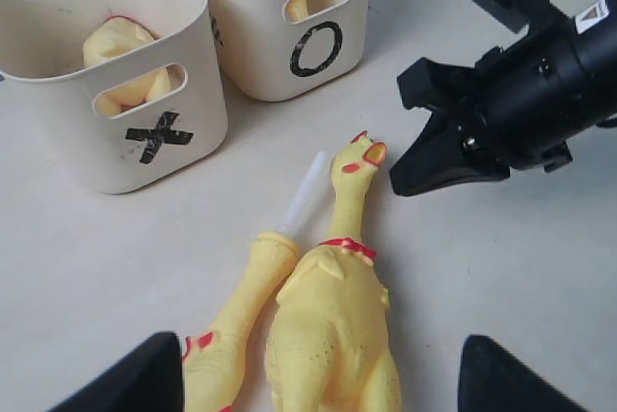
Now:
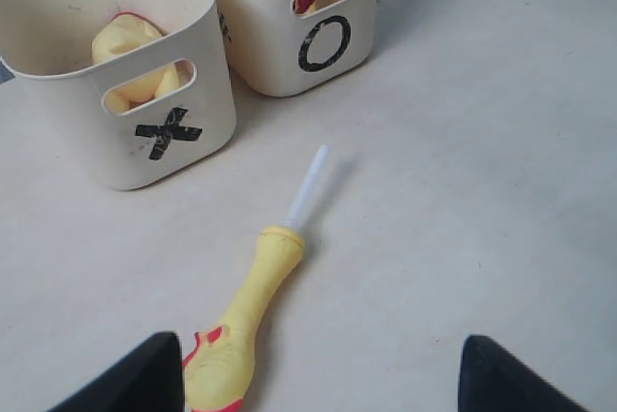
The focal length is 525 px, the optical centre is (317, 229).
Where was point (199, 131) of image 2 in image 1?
[190, 135]
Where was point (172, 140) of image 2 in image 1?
[163, 144]
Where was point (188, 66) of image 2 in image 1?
[180, 70]
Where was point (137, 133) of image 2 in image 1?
[128, 136]
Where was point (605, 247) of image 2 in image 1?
[594, 253]
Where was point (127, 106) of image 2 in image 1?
[118, 110]
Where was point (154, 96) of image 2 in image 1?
[145, 100]
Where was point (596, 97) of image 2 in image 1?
hidden
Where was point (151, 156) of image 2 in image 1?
[141, 160]
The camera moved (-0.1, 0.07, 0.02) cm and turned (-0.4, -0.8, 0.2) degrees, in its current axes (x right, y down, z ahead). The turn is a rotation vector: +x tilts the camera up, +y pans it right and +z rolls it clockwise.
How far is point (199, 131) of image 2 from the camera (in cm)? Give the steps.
In image 1: (190, 135)
Lens distortion: small
Corrected for the turn = (190, 135) rotated by (0.4, 0.8, -0.2) degrees = (197, 132)
Shift in x = 197 - 199 = -2 px, too small to triangulate
Depth ~ 49.9 cm
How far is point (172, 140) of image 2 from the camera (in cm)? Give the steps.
In image 1: (163, 144)
Lens distortion: small
Corrected for the turn = (163, 144) rotated by (0.4, 0.8, -0.2) degrees = (170, 141)
Shift in x = 170 - 172 = -2 px, too small to triangulate
Depth ~ 48.9 cm
